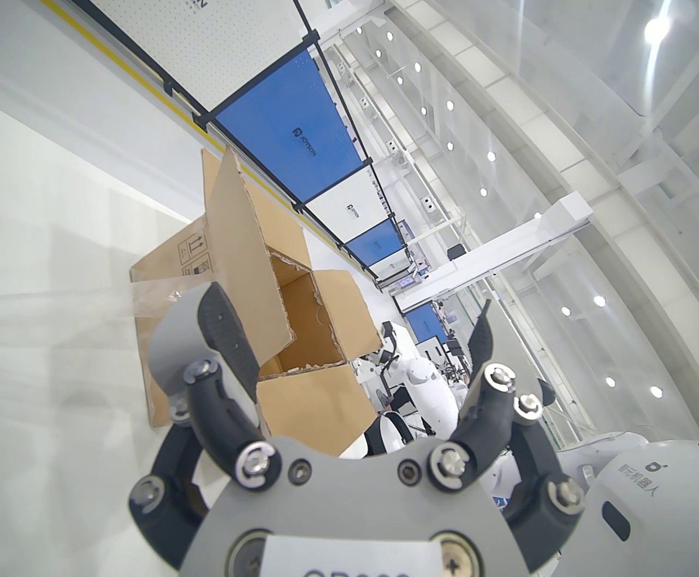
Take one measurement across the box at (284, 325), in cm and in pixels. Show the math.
Real span ≈ 44.3 cm
Endpoints: (191, 223), (372, 421)
Span in the image = sqrt((372 - 191)^2 + (421 - 223)^2) = 268 px
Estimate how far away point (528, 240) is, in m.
5.318
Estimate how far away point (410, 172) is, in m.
7.200
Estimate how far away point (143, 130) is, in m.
1.447
